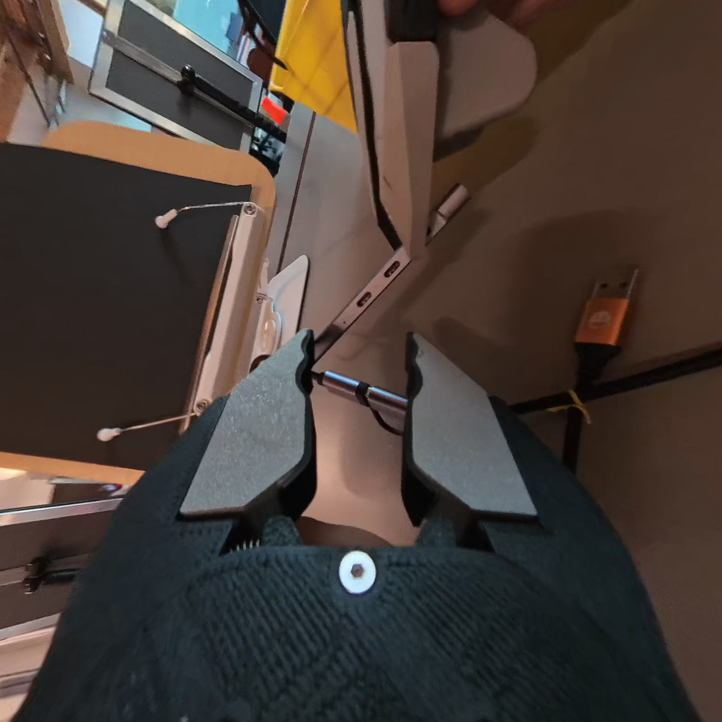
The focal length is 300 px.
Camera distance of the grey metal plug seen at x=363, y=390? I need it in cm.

~13.7 cm

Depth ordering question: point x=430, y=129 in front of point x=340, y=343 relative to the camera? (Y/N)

Y

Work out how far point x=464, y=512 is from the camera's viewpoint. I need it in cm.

~6.3 cm

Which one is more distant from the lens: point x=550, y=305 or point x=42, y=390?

point x=42, y=390

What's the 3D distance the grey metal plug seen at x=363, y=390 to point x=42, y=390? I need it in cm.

~31.2 cm

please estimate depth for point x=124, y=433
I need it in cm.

~26.7 cm

